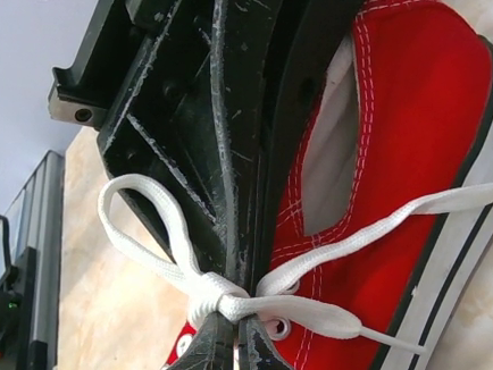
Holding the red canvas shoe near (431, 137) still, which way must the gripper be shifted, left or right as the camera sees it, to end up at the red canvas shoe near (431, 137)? right
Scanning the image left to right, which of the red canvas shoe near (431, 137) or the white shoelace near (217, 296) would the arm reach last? the red canvas shoe
